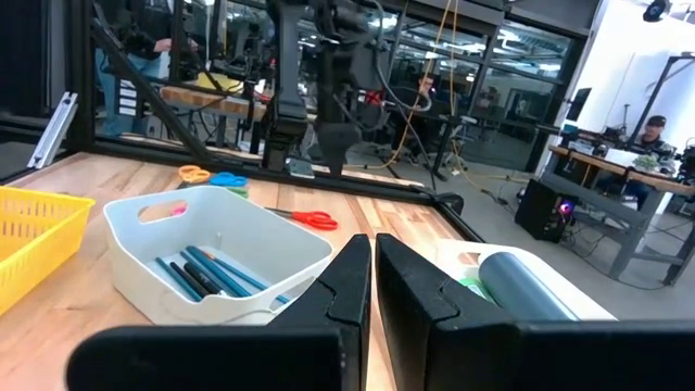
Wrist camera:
[request] Quick one: pixel (519, 303) or pixel (324, 135), which is farther out from the camera?
A) pixel (519, 303)
B) pixel (324, 135)
[reply] B)
[request] I'm wondering how far pixel (102, 269) is from pixel (426, 213).
A) 18.0 cm
B) 58.1 cm
C) 32.4 cm
D) 104.3 cm
[reply] B)
[request] Which one is farther, camera-wise: pixel (201, 293) or pixel (59, 48)?
A) pixel (59, 48)
B) pixel (201, 293)
[reply] A)
[request] Which one is deeper in the image, pixel (426, 213) or pixel (102, 269)?
A) pixel (426, 213)
B) pixel (102, 269)
[reply] A)
